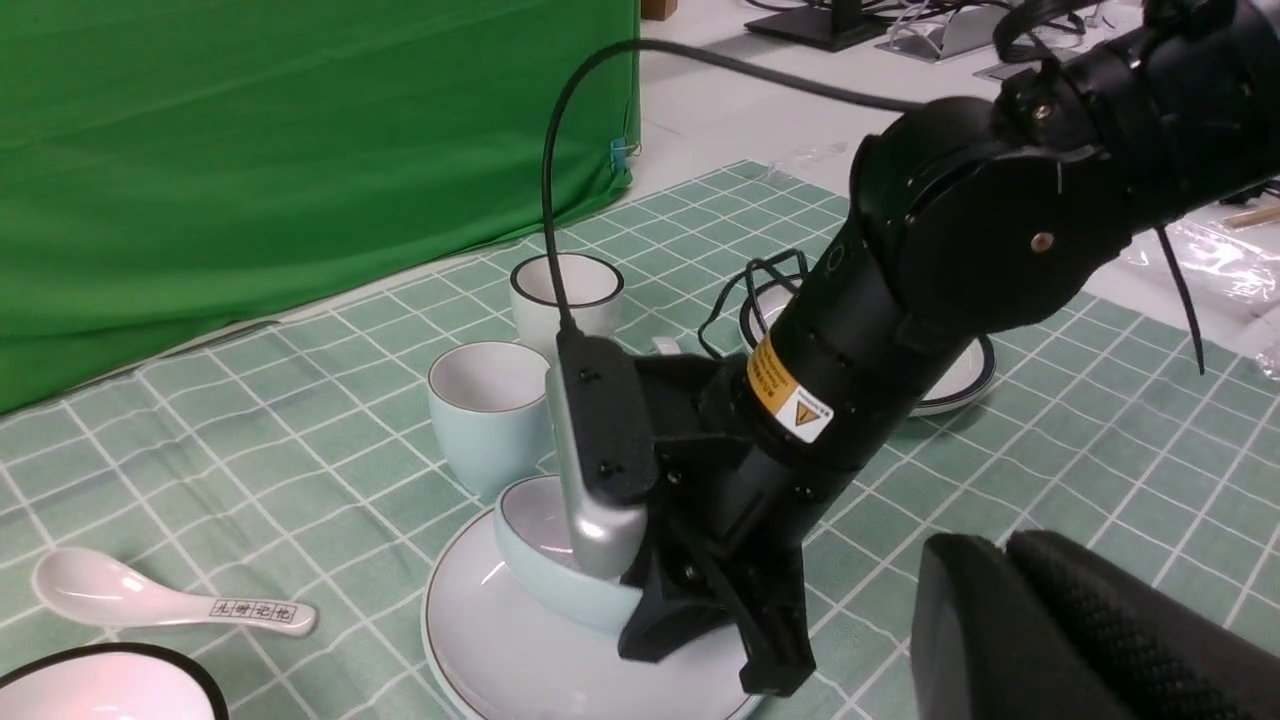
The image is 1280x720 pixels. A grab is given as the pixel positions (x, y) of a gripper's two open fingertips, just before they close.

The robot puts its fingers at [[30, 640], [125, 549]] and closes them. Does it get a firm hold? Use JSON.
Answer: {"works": true}

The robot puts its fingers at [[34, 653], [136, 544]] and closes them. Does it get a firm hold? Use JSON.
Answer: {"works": true}

